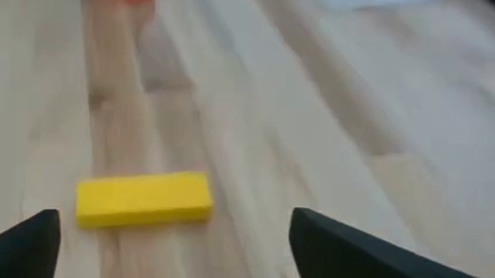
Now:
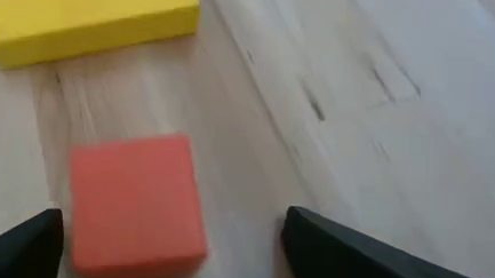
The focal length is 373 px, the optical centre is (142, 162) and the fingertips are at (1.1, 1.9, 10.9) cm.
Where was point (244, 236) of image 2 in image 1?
out of view
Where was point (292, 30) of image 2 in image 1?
[273, 226]
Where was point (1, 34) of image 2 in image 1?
[87, 211]
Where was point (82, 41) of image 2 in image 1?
[137, 219]
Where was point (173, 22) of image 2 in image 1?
[195, 212]
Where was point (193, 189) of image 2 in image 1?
out of view
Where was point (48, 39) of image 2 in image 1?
[116, 217]
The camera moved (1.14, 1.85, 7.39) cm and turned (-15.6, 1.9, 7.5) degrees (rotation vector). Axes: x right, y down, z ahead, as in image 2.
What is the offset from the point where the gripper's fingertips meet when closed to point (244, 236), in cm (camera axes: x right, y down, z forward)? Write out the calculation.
Same point in image 1: out of view, so can't triangulate
Depth by eye: about 10.9 cm
Right of the camera = (x - centre x) * depth / focal length = (244 - 142) * 10.9 / 373 = 3.0 cm
Down from the camera = (y - centre y) * depth / focal length = (236 - 162) * 10.9 / 373 = 2.2 cm
From the fingertips = (right, down, depth) - fingertips = (3.0, 2.2, 10.9) - (1.1, 1.9, 10.9) = (1.9, 0.3, 0.0) cm
If I closed now, would that point be between the fingertips? yes
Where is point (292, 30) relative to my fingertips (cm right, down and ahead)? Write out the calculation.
Same point in image 1: (273, 226)
Lens distortion: small
Corrected for the turn = (273, 226) rotated by (15.6, -1.9, -7.5) degrees = (259, 107)
Disparity in y = 107 - 30 = 77 px
Pixels from centre = 107 - 162 = -55 px
Depth = (focal length * move down - pixels from centre * move ahead) / disparity = (373 * 1.85 - (-55) * 7.39) / 77 = (690.05 - (-406.45)) / 77 = 1096.5 / 77 = 14.2 cm
Right of the camera = (x - centre x) * depth / focal length = (292 - 142) * 14.2 / 373 = 5.7 cm
Down from the camera = (y - centre y) * depth / focal length = (30 - 162) * 14.2 / 373 = -5.0 cm
From the fingertips = (right, down, depth) - fingertips = (5.7, -5.0, 14.2) - (1.1, 1.9, 10.9) = (4.6, -6.9, 3.3) cm
If I closed now, would that point be between the fingertips? no
